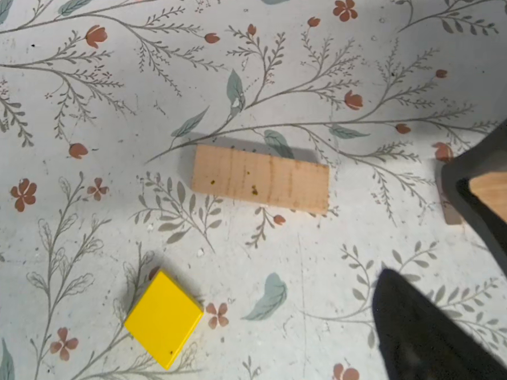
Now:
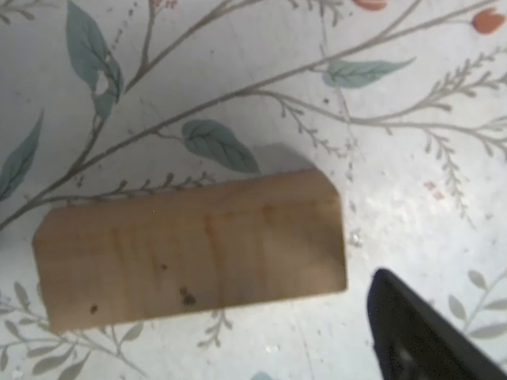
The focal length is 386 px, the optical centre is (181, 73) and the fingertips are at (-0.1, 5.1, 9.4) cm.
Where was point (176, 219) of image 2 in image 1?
[257, 154]
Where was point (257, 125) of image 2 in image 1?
[297, 140]
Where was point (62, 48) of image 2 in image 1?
[224, 85]
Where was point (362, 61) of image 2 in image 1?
[347, 128]
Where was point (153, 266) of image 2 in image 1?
[244, 170]
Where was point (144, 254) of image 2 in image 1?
[241, 164]
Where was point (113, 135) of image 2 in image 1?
[234, 125]
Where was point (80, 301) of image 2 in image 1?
[208, 177]
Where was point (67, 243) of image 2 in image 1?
[210, 149]
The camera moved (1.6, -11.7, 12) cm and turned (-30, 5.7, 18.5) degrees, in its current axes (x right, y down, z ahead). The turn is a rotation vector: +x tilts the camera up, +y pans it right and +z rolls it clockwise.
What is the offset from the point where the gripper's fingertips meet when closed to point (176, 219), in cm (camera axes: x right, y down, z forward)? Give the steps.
Same point in image 1: (257, 154)
Lens distortion: small
Corrected for the turn = (257, 154) rotated by (30, -5.7, -18.5) degrees = (209, -73)
Disparity in y = -73 - 219 = -292 px
Pixels from centre = -73 - 73 = -146 px
Depth = (focal length * move down - pixels from centre * move ahead) / disparity = (386 * (-11.7) - (-146) * 12) / (-292) = (-4516.2 - (-1752)) / (-292) = -2764.2 / (-292) = 9.5 cm
Right of the camera ≈ -0.1 cm
Down from the camera ≈ 3.4 cm
From the fingertips = (right, down, depth) - fingertips = (-0.1, 3.4, 9.5) - (-0.1, 5.1, 9.4) = (0.0, -1.7, 0.1) cm
Would closing now pinch that exact spot? maybe
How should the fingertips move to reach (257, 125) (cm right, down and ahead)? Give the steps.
Same point in image 1: (297, 140)
Lens distortion: small
Corrected for the turn = (297, 140) rotated by (30, -5.7, -18.5) degrees = (245, -102)
Disparity in y = -102 - 125 = -227 px
Pixels from centre = -102 - 73 = -175 px
Depth = (focal length * move down - pixels from centre * move ahead) / disparity = (386 * (-11.7) - (-175) * 12) / (-227) = (-4516.2 - (-2100)) / (-227) = -2416.2 / (-227) = 10.6 cm
Right of the camera = (x - centre x) * depth / focal length = (257 - 181) * 10.6 / 386 = 2.1 cm
Down from the camera = (y - centre y) * depth / focal length = (125 - 73) * 10.6 / 386 = 1.4 cm
From the fingertips = (right, down, depth) - fingertips = (2.1, 1.4, 10.6) - (-0.1, 5.1, 9.4) = (2.2, -3.7, 1.2) cm
Would closing now pinch that exact spot? no
